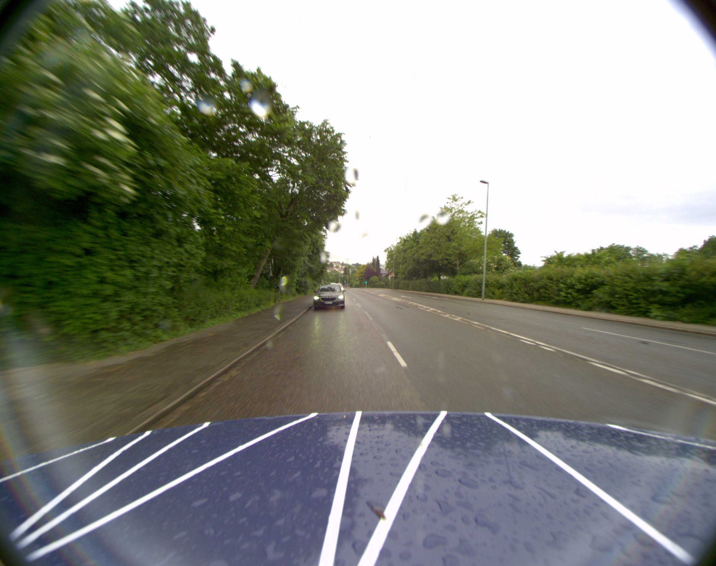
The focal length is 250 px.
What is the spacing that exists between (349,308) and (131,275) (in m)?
12.3

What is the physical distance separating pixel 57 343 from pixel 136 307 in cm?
115

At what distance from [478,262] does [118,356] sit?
32.6 m

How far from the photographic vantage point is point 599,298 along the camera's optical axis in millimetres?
13171

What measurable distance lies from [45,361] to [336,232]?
48.6 ft

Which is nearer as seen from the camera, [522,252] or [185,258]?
[185,258]

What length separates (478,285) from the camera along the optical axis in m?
25.6

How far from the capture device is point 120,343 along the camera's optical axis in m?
4.85

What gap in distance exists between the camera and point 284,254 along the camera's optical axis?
18.8m

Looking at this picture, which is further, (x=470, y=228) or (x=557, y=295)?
(x=470, y=228)

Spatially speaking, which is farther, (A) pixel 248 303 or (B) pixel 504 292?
(B) pixel 504 292

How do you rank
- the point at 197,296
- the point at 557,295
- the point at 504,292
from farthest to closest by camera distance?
the point at 504,292 → the point at 557,295 → the point at 197,296

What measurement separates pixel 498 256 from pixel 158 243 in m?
32.6

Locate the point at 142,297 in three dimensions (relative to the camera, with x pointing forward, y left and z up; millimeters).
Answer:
(5049, 4358, -226)

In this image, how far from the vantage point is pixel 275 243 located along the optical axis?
14977 mm

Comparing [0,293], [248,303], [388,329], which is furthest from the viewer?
[248,303]

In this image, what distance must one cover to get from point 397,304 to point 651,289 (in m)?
12.2

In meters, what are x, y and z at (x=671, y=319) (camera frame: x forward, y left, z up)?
(9.96, -12.37, -1.34)

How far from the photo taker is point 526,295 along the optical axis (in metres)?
18.8

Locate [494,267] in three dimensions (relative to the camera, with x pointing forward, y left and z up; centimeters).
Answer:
(2916, -1570, 209)

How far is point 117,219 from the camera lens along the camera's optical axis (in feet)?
14.0

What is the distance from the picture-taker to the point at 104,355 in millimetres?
4632

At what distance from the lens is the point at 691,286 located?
31.5ft
